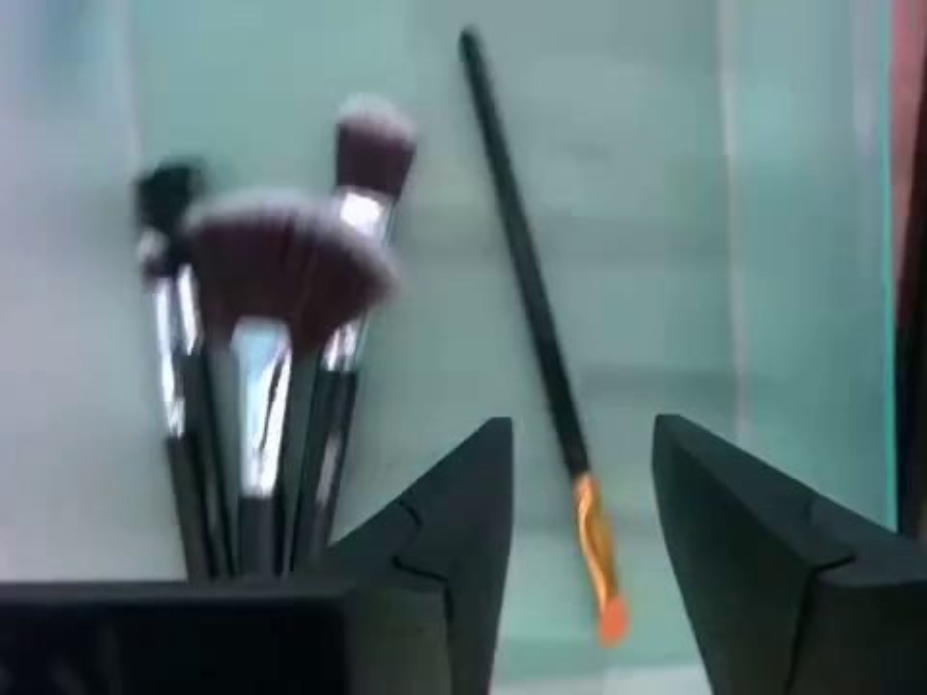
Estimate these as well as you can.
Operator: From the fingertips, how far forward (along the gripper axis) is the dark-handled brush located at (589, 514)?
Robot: 0.064 m
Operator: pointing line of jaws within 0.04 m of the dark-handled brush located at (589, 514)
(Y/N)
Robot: N
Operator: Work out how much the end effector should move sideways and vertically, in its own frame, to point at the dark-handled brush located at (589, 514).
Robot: right: 0.005 m, then down: 0.059 m
